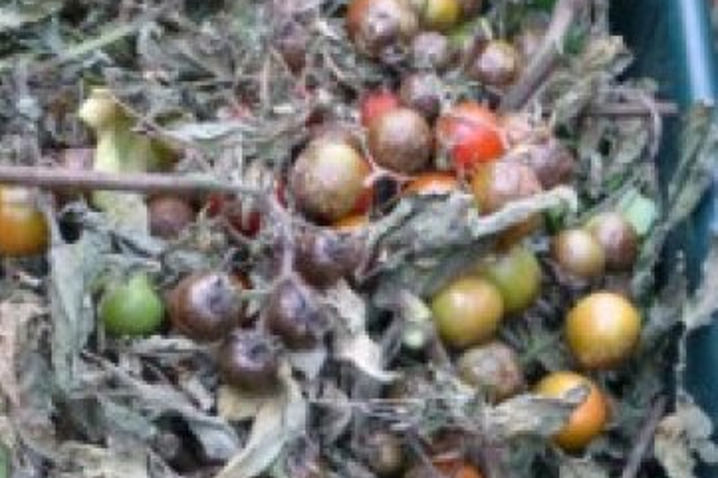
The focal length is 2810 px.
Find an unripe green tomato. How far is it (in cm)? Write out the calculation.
Pixel: (514, 278)
Endpoints: (504, 252), (526, 308)
Size in the image = √((526 − 504)² + (308 − 252)²) = 60 px
Physical size ≈ 2.4 cm
Depth = focal length × physical size / size in the image = 2810 × 2.4 / 60 = 112.4 cm
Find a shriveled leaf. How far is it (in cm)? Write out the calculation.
Pixel: (72, 300)
Endpoints: (62, 387), (86, 231)
Size in the image = √((86 − 62)² + (387 − 231)²) = 158 px
Physical size ≈ 6.1 cm
Depth = focal length × physical size / size in the image = 2810 × 6.1 / 158 = 108.5 cm
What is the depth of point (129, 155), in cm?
115.8
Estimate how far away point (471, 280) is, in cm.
113.3
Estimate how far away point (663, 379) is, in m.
1.175
